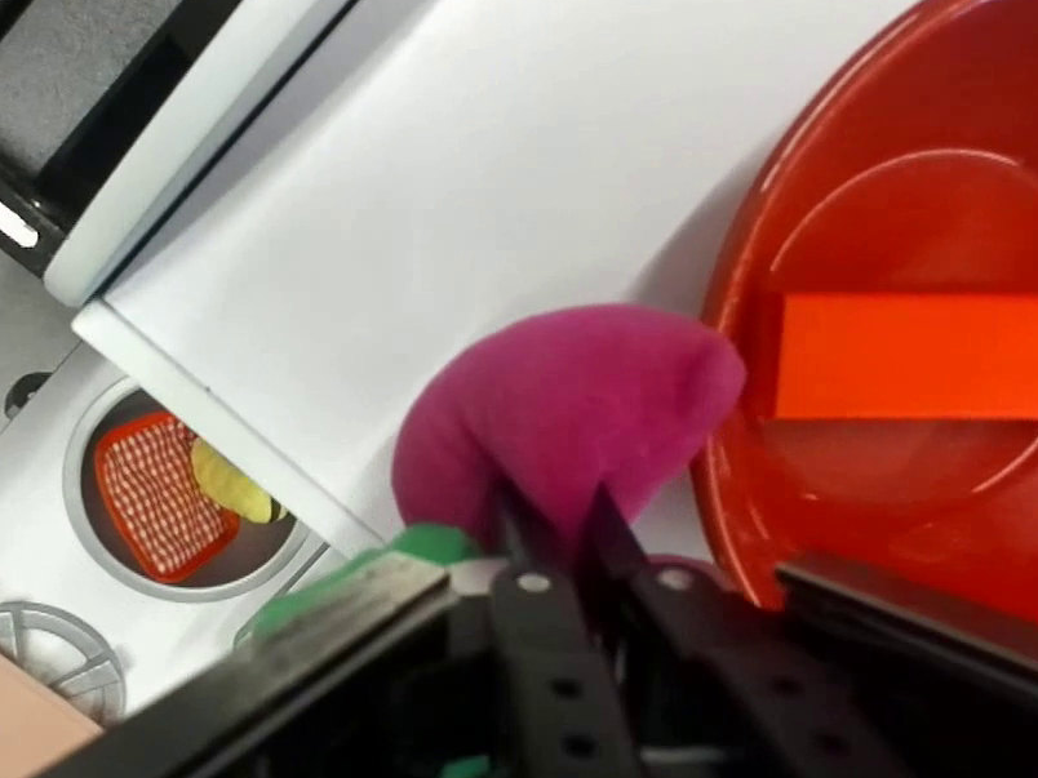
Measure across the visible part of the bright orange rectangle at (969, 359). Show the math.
Real size ~ 2.6 cm
Edge pixels: (969, 420), (970, 295)
Size in pixels = sqrt((970 - 969)**2 + (420 - 295)**2) = 125 px
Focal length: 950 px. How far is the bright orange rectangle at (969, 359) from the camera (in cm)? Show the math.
Distance from the camera = focal length * real size / size in pixels = 950 * 2.6 / 125 = 19.8 cm
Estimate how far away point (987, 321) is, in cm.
19.2
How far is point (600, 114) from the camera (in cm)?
21.4
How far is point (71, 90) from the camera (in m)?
0.32
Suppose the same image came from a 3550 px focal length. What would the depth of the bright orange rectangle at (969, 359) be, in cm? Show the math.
Distance from the camera = focal length * real size / size in pixels = 3550 * 2.6 / 125 = 73.8 cm
